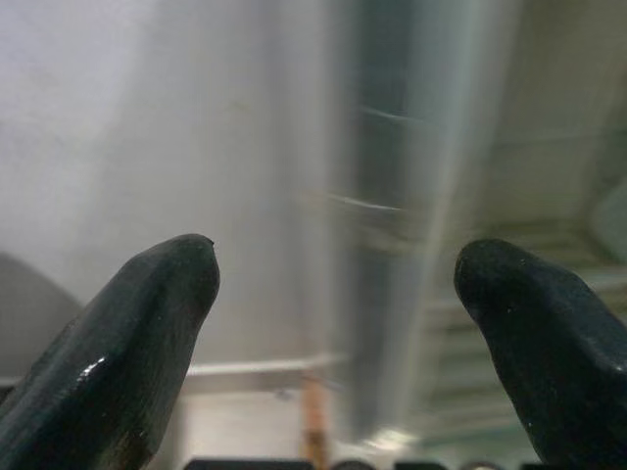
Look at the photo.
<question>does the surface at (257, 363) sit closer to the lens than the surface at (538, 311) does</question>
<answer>no</answer>
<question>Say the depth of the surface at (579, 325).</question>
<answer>6.3 cm</answer>
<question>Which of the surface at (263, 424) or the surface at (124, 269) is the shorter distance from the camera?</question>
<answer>the surface at (124, 269)</answer>
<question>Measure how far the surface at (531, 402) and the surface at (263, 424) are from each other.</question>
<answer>86.6 cm</answer>
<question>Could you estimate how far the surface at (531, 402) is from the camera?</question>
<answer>7.4 cm</answer>
